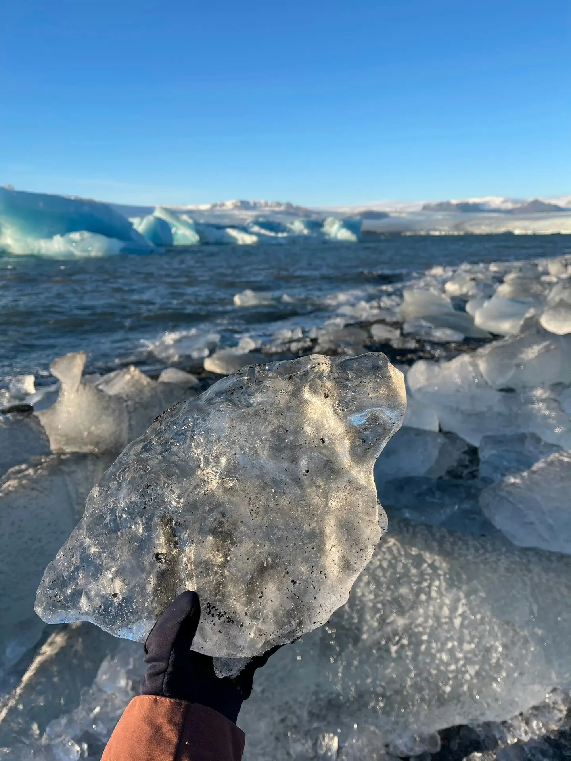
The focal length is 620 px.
The front-to-back separation from the black glove at <191, 665> back to pixel <69, 639> is 16.1 centimeters.
The front-to-back separation from pixel <131, 607> back to pixel <389, 592> is 12.4 centimeters.
Pixel <114, 491> has a depth from the camera of 49.3 centimeters.
The clear ice chunk at <237, 508> lies at roughly 45.9 centimeters from the camera.
Between the black glove at <191, 665> and the clear ice chunk at <237, 508>, the distance is 11.0 centimeters.
Between pixel <131, 607> and pixel <114, 491>, the distance is 9.0 centimeters.
